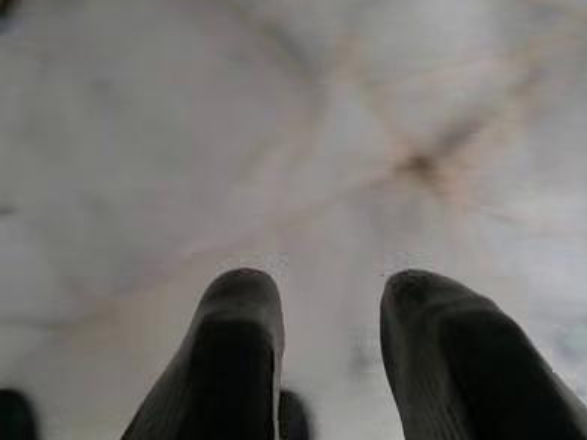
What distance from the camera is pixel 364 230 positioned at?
0.641 m

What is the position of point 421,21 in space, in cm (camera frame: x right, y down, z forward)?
(14.6, -22.8, 72.2)

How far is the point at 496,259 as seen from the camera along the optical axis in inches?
24.95

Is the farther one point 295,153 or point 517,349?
point 295,153

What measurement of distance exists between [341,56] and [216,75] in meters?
0.150

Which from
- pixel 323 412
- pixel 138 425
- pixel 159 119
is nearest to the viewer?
pixel 138 425

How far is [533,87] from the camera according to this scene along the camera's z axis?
69.1 centimetres

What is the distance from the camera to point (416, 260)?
633 millimetres

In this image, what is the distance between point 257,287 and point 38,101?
0.755m

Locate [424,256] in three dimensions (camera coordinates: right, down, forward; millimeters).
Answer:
(134, 38, 634)

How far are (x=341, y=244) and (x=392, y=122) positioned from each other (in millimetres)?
147

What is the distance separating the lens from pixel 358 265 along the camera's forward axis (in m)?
0.633

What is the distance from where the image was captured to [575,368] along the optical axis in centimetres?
61.5

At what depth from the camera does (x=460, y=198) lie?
2.124ft

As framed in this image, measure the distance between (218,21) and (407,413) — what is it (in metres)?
0.737

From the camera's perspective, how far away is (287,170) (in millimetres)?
667

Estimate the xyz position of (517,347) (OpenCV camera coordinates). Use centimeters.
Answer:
(2.5, 1.4, 7.0)

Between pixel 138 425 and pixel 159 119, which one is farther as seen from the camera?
pixel 159 119

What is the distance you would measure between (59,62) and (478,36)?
510mm

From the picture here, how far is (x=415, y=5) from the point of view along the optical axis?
2.400 feet

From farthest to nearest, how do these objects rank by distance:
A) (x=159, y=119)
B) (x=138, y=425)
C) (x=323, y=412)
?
(x=159, y=119) → (x=323, y=412) → (x=138, y=425)

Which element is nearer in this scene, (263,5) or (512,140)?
(512,140)

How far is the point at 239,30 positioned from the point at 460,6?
0.260 m
